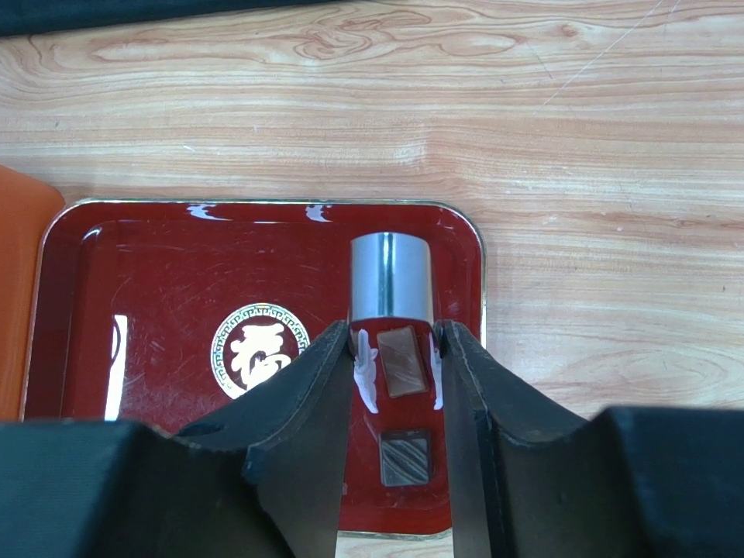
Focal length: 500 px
**Question:** In the image, does the gripper appear to the left of the red tray near (139, 268)? (Y/N)
**Answer:** N.

**Question:** Compared to the dark striped square, does the red tray near (139, 268) lie to the left or the right in this wrist-camera image?
**Answer:** Left.

**Question:** Which direction on screen, down or up, brings the red tray near (139, 268) to the dark striped square?
**Answer:** Down.

